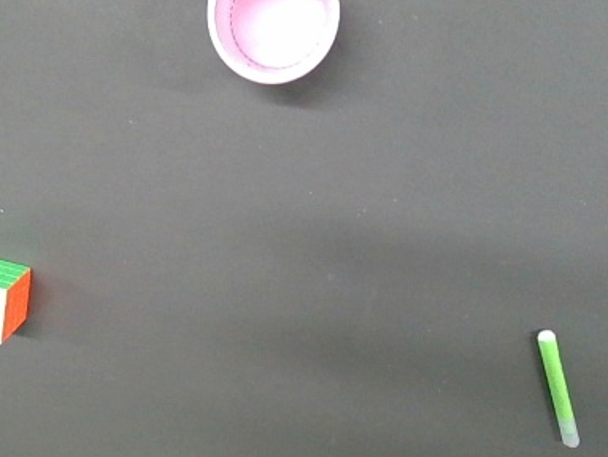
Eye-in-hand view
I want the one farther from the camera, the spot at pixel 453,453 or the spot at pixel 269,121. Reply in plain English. The farther one is the spot at pixel 453,453.
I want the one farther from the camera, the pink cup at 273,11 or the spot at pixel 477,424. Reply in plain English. The farther one is the spot at pixel 477,424.
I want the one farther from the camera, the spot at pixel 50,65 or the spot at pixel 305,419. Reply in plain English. The farther one is the spot at pixel 305,419.
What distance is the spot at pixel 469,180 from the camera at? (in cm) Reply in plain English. 56.5 centimeters, roughly.
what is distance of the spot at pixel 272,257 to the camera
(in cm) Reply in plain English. The depth is 58.2 centimeters.
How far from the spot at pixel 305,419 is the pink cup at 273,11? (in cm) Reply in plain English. They're about 39.2 centimeters apart.
